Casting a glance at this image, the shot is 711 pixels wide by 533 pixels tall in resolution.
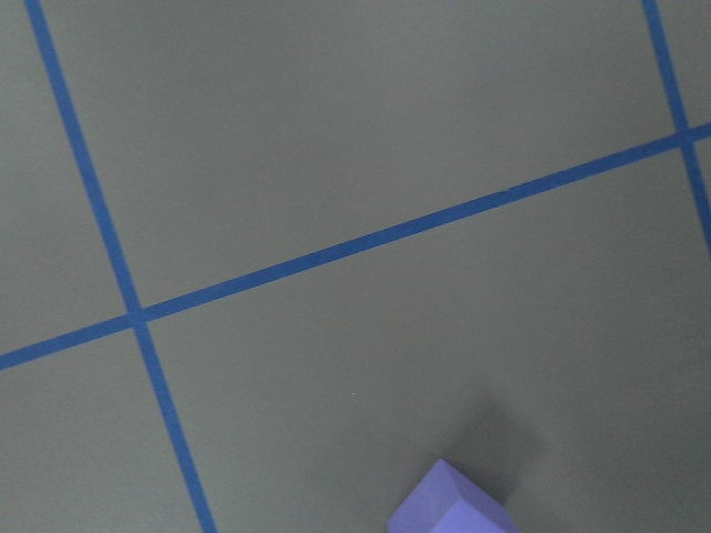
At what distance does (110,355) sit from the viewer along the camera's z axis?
0.348 metres

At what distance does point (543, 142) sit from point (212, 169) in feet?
0.747

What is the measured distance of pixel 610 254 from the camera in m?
0.368

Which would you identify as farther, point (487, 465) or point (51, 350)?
point (487, 465)

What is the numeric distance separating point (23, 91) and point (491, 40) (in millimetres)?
311

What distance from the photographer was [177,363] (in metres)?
0.352

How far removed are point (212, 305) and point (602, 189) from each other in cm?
28.4

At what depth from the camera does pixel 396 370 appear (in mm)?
363

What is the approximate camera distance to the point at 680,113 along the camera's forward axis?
364 mm

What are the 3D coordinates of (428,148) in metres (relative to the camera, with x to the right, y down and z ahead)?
(0.050, -0.083, 0.354)

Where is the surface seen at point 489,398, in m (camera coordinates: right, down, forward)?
(0.096, 0.093, 0.369)

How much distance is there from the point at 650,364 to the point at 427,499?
0.625 ft

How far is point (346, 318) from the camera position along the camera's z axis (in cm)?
35.8

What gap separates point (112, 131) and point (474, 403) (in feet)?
1.014

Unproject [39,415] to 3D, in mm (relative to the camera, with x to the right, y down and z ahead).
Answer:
(-214, 100, 348)

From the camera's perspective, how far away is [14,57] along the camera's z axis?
331 millimetres

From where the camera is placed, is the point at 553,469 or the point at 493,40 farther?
the point at 553,469

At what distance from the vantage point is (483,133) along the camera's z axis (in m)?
0.356

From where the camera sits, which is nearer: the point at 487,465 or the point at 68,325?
the point at 68,325

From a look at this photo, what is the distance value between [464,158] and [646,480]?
0.274 meters

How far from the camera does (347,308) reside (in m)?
0.357
